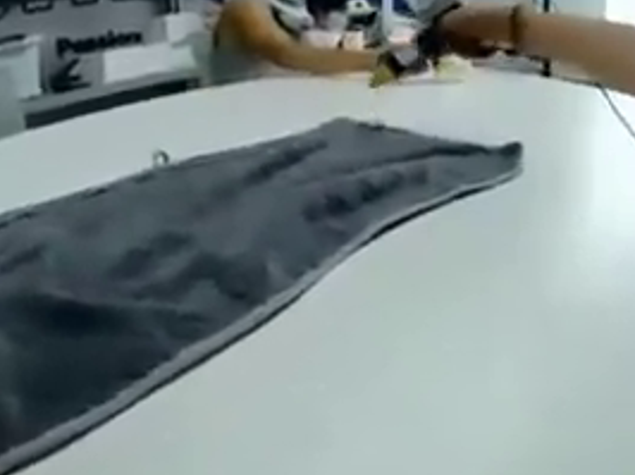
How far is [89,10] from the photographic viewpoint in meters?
2.312

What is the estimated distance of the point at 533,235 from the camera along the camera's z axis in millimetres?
425

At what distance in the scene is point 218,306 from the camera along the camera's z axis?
0.299m

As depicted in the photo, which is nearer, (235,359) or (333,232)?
(235,359)

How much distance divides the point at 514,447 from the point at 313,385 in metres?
0.106

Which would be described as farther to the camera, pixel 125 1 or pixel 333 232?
pixel 125 1

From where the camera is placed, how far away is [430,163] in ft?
1.877

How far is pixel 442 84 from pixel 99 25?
196.9 cm

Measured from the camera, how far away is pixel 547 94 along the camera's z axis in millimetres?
1408

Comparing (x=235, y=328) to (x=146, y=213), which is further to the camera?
(x=146, y=213)

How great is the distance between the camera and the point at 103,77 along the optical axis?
216.4 cm

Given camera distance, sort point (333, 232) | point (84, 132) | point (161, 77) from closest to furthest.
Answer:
point (333, 232), point (84, 132), point (161, 77)

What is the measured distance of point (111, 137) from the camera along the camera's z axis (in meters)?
0.808

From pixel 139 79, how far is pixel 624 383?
233.5 centimetres

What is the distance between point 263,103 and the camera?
103.5 cm

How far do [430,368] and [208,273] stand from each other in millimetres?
155

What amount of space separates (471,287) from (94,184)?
0.450 metres

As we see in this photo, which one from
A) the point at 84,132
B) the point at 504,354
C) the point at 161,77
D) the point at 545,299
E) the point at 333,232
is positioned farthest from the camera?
the point at 161,77

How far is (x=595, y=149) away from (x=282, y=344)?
2.387ft

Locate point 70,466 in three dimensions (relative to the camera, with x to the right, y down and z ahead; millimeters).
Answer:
(-112, 103, 191)

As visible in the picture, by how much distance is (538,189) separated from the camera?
544 millimetres

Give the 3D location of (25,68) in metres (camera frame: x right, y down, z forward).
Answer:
(-1.260, -0.772, 1.848)

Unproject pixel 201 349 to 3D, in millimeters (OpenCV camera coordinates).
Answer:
(-64, 62, 269)
